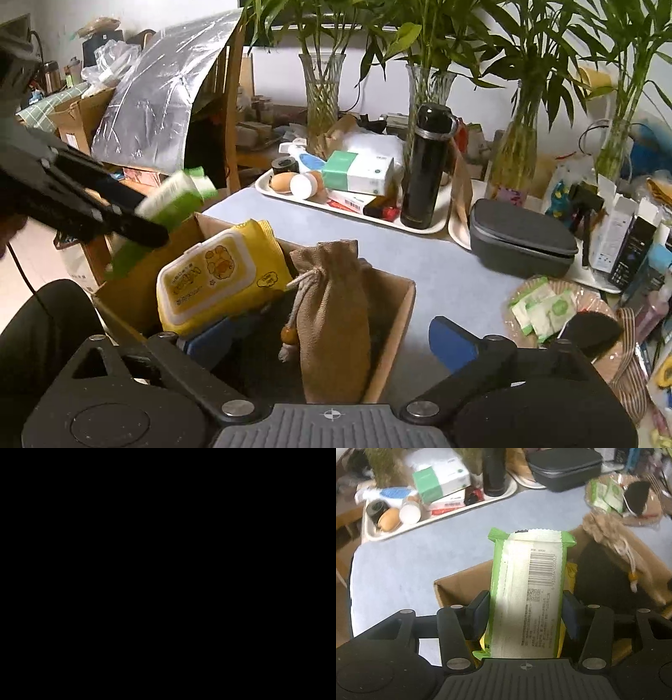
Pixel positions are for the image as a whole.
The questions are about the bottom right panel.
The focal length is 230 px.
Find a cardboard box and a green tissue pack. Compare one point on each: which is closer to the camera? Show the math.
Cardboard box: at (460, 584), depth ~ 25.2 cm
Green tissue pack: at (529, 590), depth ~ 13.9 cm
Compare the depths: 13.9 < 25.2
Closer: green tissue pack
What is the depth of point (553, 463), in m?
0.587
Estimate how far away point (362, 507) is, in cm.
70.1
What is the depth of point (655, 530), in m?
0.549
